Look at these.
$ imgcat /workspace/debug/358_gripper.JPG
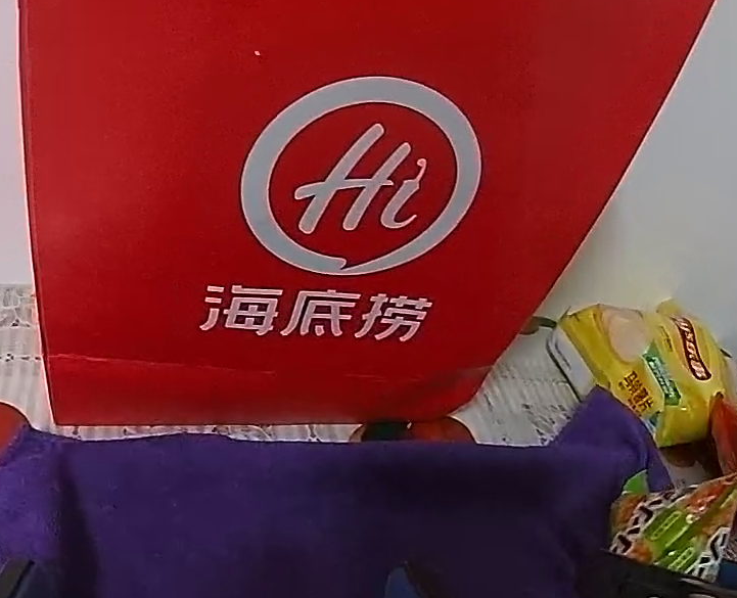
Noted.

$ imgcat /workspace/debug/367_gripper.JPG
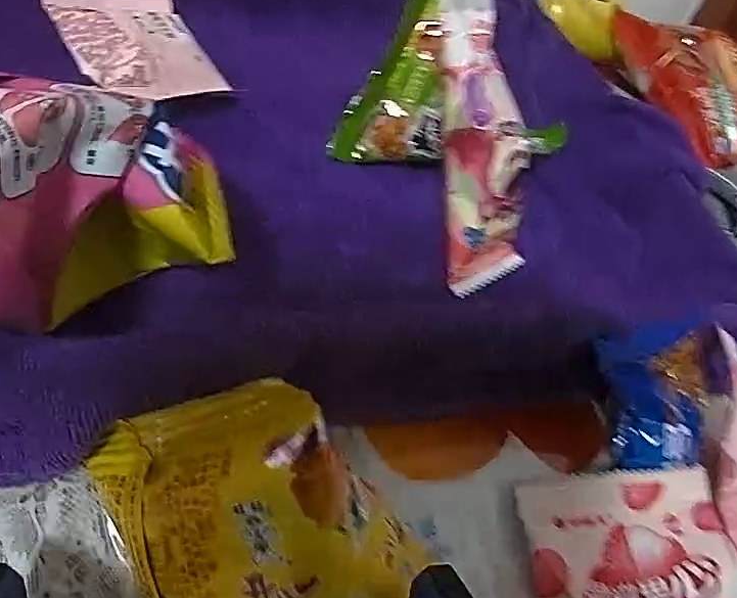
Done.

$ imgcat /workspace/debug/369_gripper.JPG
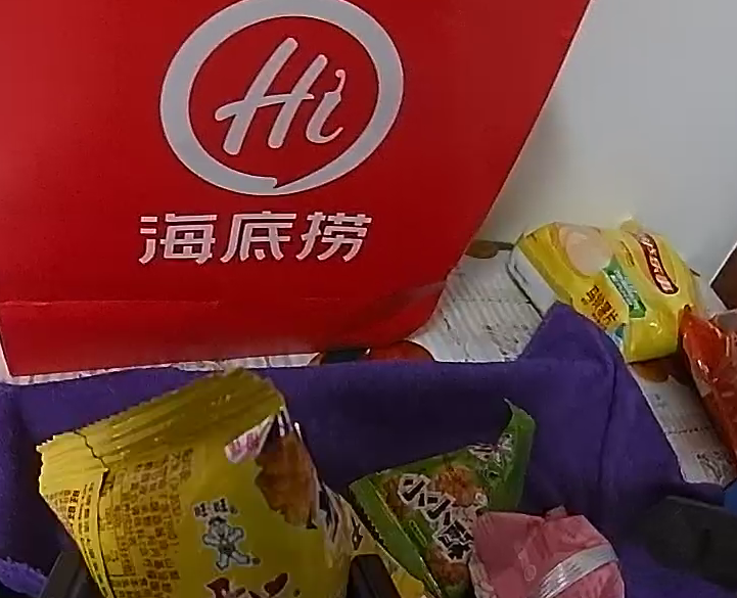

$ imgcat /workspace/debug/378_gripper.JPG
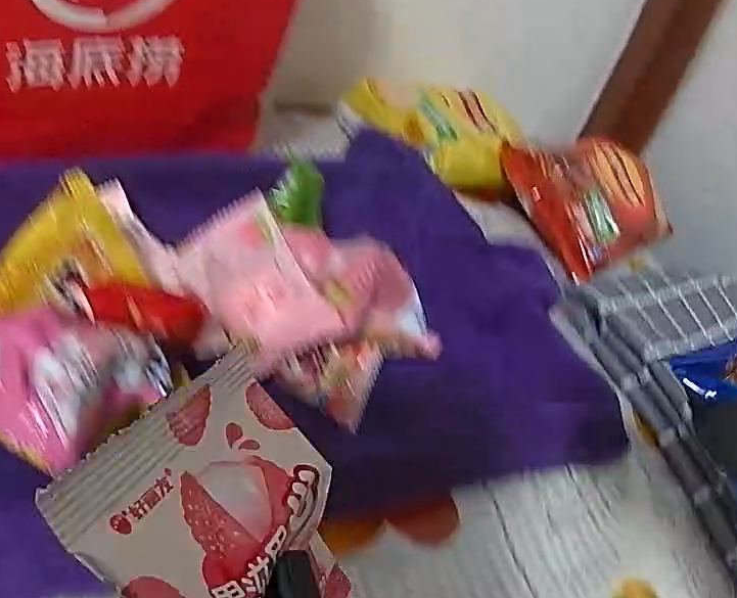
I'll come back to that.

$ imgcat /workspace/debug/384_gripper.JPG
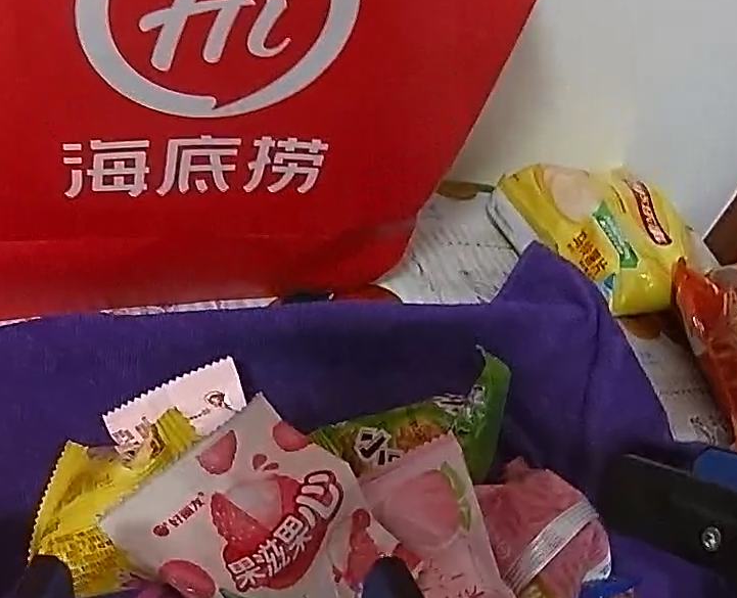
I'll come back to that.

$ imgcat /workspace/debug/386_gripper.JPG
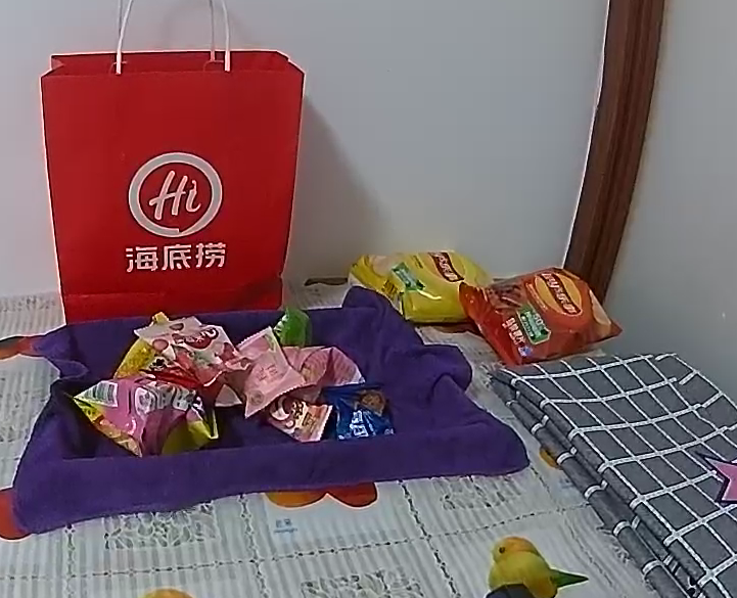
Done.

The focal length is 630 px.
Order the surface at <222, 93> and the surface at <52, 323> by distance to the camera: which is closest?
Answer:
the surface at <222, 93>
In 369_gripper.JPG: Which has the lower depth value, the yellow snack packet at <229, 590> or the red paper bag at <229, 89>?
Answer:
the yellow snack packet
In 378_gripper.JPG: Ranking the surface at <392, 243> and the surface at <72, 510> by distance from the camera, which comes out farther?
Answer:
the surface at <392, 243>
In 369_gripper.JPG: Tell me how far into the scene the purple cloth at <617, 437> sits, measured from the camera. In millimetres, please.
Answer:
about 320 mm
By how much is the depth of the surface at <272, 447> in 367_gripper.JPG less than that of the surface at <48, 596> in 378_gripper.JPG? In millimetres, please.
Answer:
64 mm
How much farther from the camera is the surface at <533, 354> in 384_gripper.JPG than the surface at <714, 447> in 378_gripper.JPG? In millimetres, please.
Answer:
148 mm
